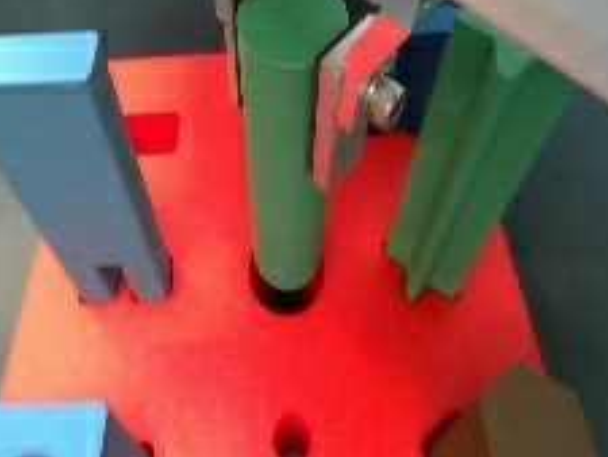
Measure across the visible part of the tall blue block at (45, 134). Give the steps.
Actual size ≈ 9.8 cm
Edge pixels: (16, 37), (96, 300)
Size in pixels = √((96 − 16)² + (300 − 37)²) = 275 px
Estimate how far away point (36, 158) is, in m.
0.131
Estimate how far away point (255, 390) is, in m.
0.175
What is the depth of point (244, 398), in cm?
17.4
